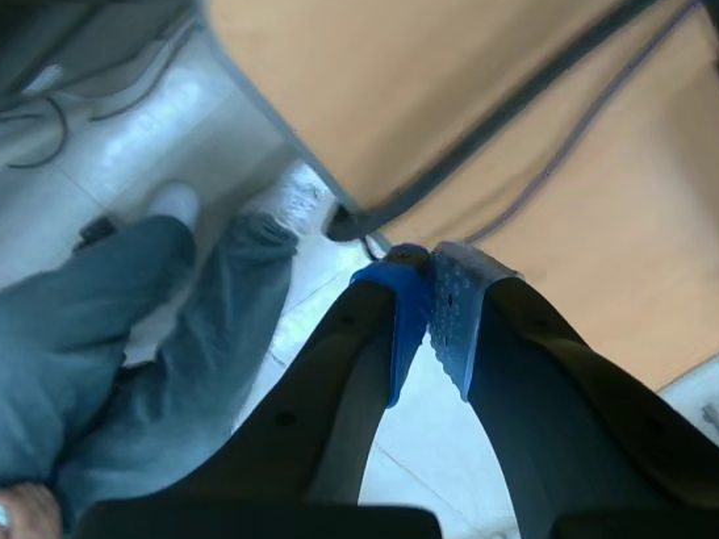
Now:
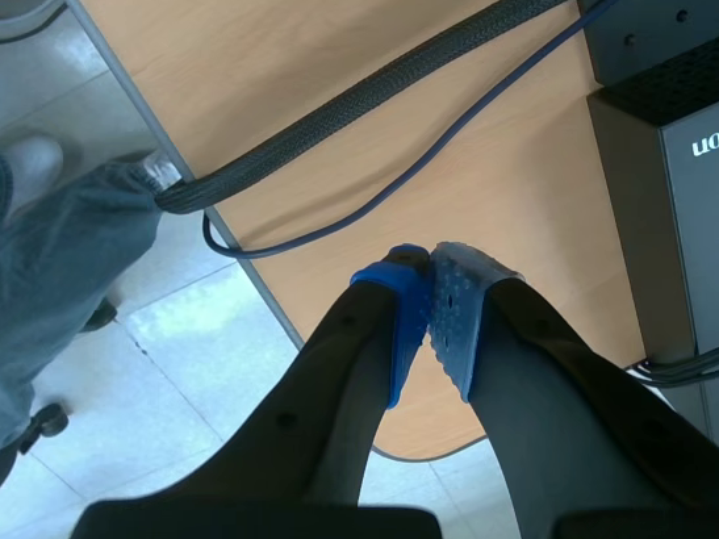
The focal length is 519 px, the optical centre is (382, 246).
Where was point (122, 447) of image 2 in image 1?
hidden
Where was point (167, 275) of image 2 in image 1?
[291, 288]
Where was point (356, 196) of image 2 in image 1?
[503, 197]
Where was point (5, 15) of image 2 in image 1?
[121, 86]
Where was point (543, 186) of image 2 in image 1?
[679, 154]
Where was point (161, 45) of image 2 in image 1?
[321, 104]
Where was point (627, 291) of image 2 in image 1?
out of view
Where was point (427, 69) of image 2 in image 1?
[561, 75]
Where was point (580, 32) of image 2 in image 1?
[697, 6]
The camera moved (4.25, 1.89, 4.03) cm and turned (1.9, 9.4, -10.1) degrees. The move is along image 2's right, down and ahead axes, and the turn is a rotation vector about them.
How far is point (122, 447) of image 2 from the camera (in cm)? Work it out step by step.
In image 1: hidden, so can't triangulate
Depth ≈ 133.1 cm
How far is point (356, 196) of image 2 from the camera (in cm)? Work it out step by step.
In image 1: (503, 197)
Lens distortion: small
Corrected for the turn = (503, 197) rotated by (-1.9, -9.4, 10.1) degrees = (421, 229)
Parallax in x = 421 - 356 = 65 px
Pixels from centre = 421 - 382 = 39 px
Depth = (focal length × move right - pixels from centre × move ahead) / parallax = (519 × 4.25 - 39 × 4.03) / 65 = (2205.75 - 157.17) / 65 = 2048.58 / 65 = 31.5 cm
